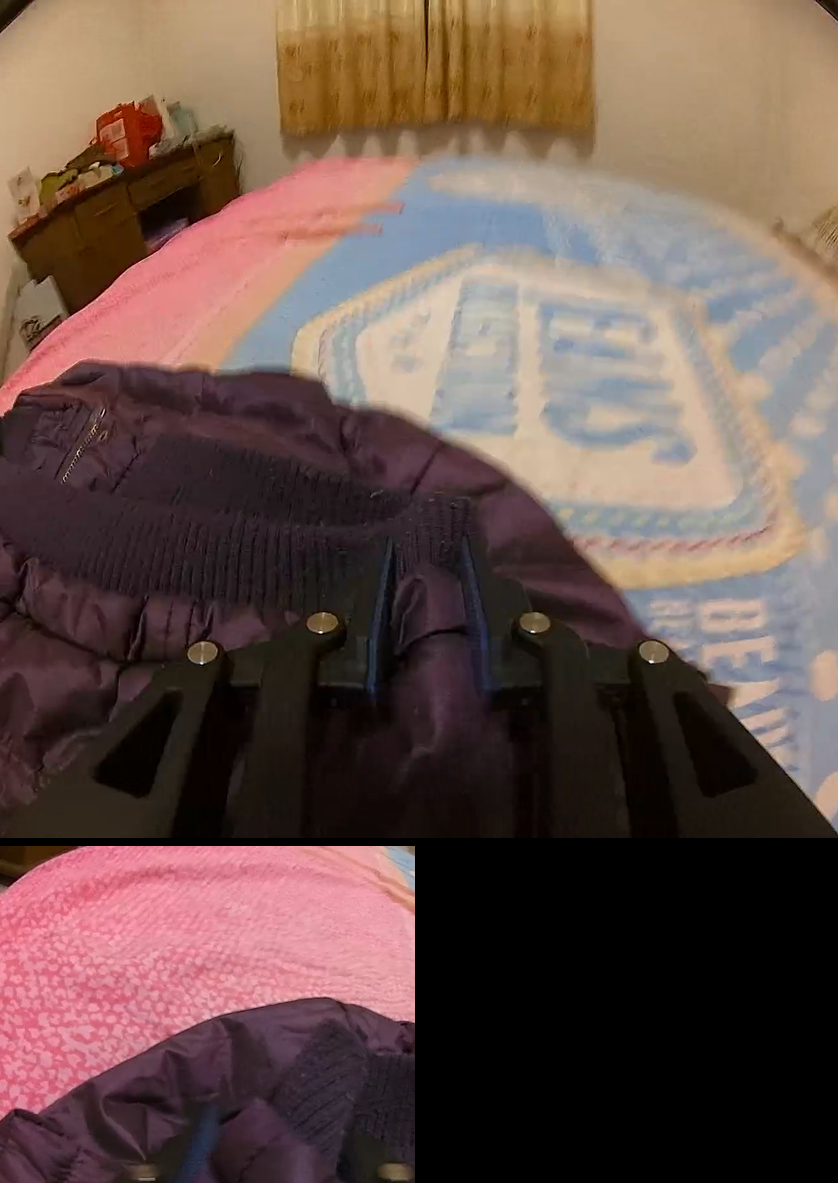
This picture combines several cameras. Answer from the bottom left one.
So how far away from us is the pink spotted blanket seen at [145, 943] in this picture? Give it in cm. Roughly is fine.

Roughly 17 cm from the viewpoint.

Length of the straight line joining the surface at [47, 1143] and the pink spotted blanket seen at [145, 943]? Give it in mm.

Roughly 112 mm.

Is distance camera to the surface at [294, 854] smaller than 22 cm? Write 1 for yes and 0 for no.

0

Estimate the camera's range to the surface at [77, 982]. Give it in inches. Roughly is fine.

The depth is 6 in.

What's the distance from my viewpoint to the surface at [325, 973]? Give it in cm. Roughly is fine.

That's 20 cm.

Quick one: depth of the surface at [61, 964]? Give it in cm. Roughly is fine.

Close to 14 cm.

